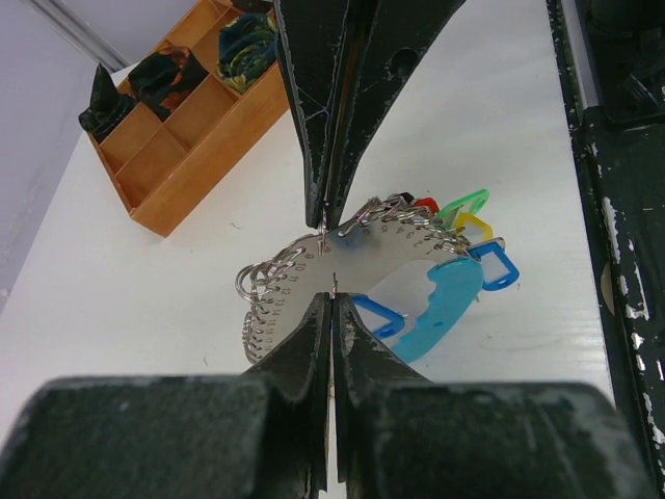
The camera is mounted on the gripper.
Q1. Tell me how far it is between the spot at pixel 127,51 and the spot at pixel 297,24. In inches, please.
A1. 32.2

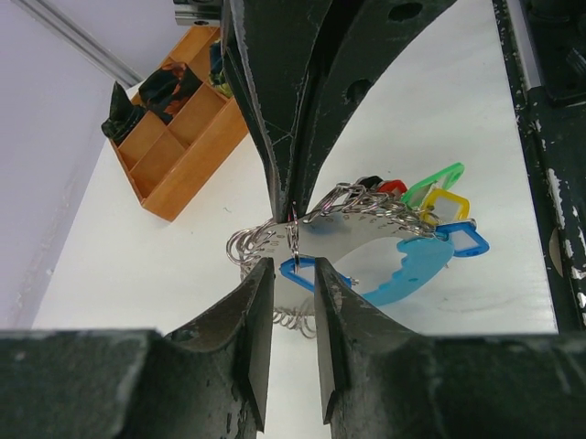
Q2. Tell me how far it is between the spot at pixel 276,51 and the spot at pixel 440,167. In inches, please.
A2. 9.8

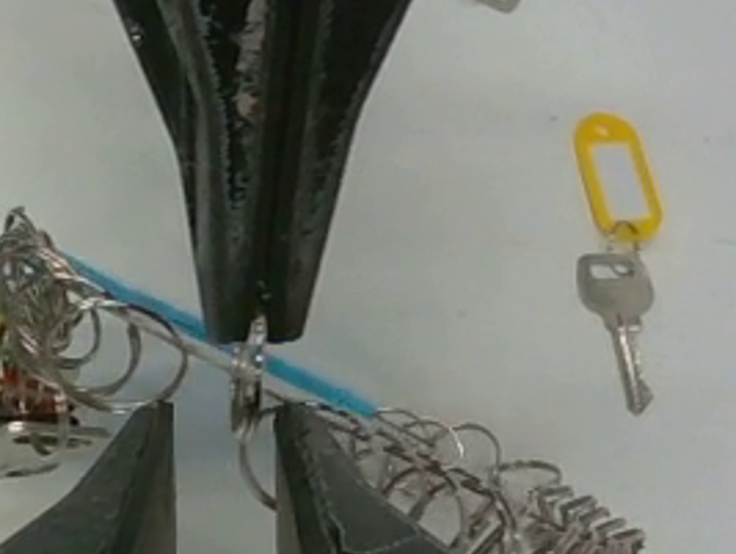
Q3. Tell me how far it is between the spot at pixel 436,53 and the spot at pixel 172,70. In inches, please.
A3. 8.8

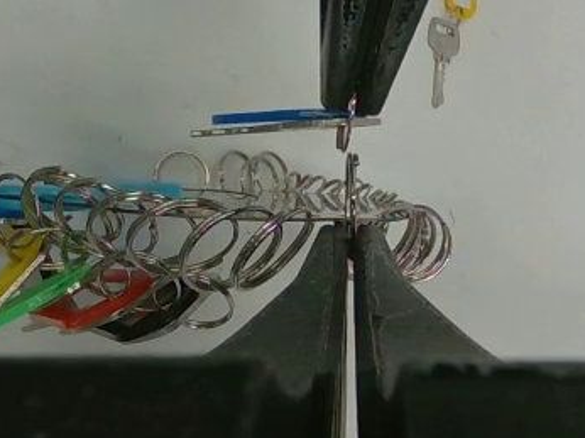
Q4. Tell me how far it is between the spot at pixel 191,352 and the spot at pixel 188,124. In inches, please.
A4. 3.9

